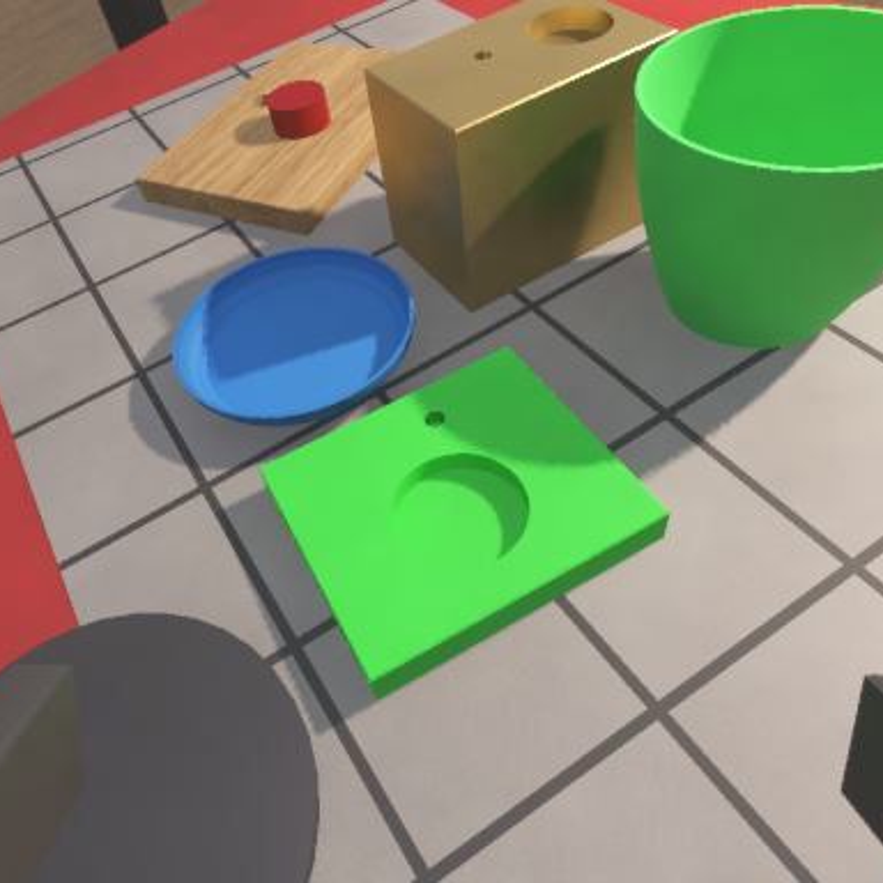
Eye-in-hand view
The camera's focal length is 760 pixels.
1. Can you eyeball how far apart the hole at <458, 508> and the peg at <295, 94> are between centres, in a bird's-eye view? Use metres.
Around 0.206 metres
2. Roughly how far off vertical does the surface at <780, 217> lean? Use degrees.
Around 7°
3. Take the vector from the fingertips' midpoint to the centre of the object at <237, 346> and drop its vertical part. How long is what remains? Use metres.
Around 0.150 metres
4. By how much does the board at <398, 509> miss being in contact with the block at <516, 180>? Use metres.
Around 0.029 metres
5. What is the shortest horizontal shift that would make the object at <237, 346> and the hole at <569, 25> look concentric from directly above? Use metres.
Around 0.110 metres
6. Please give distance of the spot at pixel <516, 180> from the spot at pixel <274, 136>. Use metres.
Around 0.137 metres
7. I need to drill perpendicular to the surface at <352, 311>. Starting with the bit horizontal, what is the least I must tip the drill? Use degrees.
Around 90°
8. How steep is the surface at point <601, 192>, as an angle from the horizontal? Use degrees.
Around 90°
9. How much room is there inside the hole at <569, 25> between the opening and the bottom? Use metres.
Around 0.007 metres
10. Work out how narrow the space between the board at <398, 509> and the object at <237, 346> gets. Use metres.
Around 0.007 metres
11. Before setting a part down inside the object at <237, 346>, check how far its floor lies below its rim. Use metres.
Around 0.010 metres
